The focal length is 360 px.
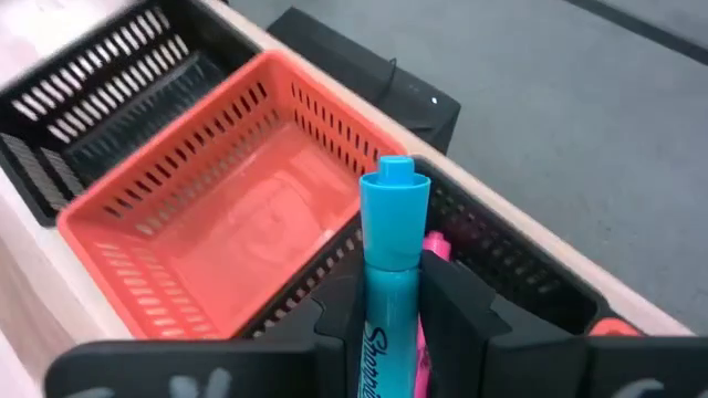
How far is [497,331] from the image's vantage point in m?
0.060

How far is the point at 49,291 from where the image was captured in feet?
0.750

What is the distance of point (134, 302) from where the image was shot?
0.170m

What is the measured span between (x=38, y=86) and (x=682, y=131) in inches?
61.79

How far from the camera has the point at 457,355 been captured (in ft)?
0.236

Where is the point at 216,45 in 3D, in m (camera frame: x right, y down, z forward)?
(-0.103, -0.114, 0.264)

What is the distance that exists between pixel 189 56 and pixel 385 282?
276 millimetres

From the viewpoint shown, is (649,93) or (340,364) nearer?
(340,364)

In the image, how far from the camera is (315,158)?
0.246 m

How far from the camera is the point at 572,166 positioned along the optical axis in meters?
1.131

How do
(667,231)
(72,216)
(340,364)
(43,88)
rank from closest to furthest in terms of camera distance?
1. (340,364)
2. (72,216)
3. (43,88)
4. (667,231)

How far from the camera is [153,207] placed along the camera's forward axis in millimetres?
220

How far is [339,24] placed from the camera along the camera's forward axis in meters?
1.417

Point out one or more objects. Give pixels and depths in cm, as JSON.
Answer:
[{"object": "black bin", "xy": [503, 271], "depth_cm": 19.0}, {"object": "orange bin", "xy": [238, 227], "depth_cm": 23.2}]

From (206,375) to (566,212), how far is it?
123.3cm

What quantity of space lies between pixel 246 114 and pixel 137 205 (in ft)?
0.277

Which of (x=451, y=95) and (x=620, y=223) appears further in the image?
(x=451, y=95)

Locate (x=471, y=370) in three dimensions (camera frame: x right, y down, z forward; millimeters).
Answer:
(22, 31, 66)
